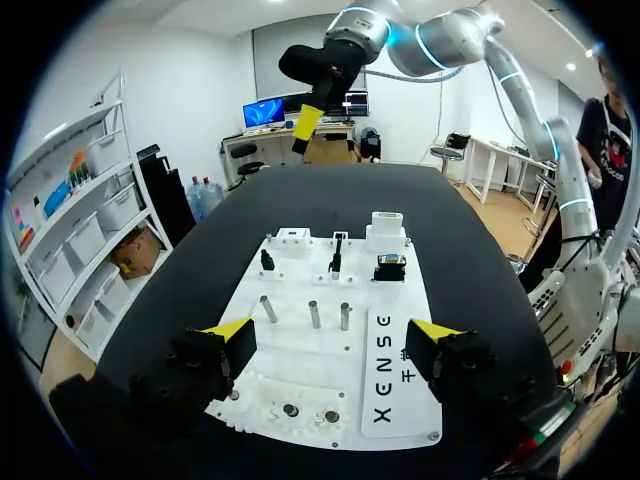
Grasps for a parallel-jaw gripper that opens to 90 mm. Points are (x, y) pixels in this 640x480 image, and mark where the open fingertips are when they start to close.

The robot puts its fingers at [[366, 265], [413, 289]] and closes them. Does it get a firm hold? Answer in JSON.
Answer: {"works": true}

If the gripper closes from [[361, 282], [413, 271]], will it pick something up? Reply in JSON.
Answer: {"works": true}

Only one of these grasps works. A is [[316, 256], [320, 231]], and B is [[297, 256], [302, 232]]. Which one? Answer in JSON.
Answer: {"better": "B", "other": "misses"}

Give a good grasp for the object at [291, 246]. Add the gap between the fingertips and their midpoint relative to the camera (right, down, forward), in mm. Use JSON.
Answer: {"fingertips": [[274, 241], [315, 245]], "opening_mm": 73, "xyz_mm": [-58, -2, 343]}

